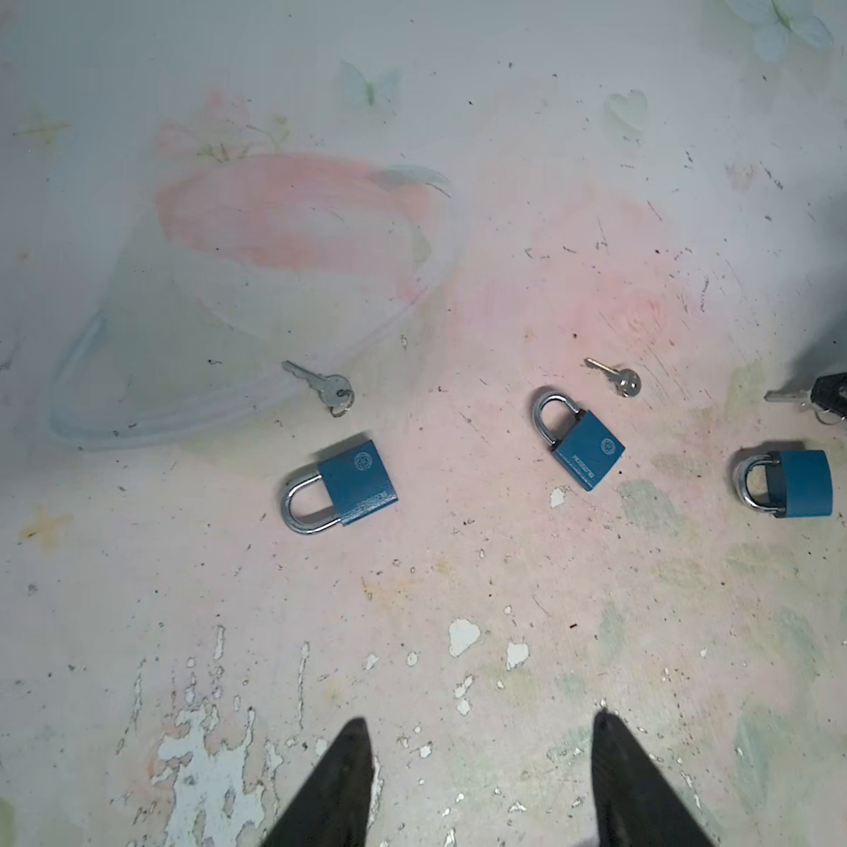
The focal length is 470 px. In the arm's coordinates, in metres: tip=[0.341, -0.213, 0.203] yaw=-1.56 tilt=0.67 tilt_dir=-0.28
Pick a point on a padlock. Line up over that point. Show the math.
Padlock: at (589, 448)
Spot straight below the gripper: (400, 616)
Offset right in the picture ≈ 0.117 m
Offset up in the picture ≈ 0.095 m
Picture right, in the arm's axes = (cos(yaw), sin(yaw)) = (cos(-1.56), sin(-1.56)) = (0.011, -1.000)
Picture up, in the arm's axes = (-sin(yaw), cos(yaw)) = (1.000, 0.011)
Move = offset right × picture right + offset up × picture up = 0.117 × (0.011, -1.000) + 0.095 × (1.000, 0.011) = (0.096, -0.116) m
New position = tip + move = (0.341, -0.213) + (0.096, -0.116) = (0.437, -0.329) m
Distance to move = √(0.096² + (-0.116)²) = 0.151 m
Lined up before moving (within 0.02 m)? 0.151 ≥ 0.02, so no
